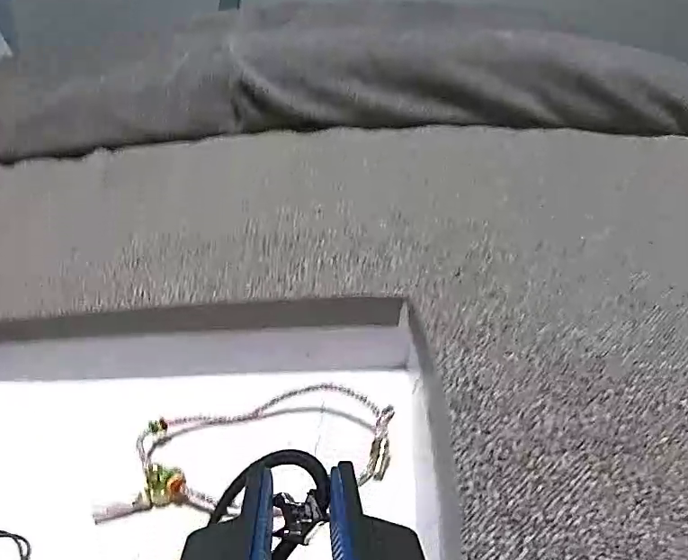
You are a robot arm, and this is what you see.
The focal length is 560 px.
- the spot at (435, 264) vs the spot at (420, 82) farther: spot at (420, 82)
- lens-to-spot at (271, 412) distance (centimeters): 20.9
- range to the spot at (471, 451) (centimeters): 18.6
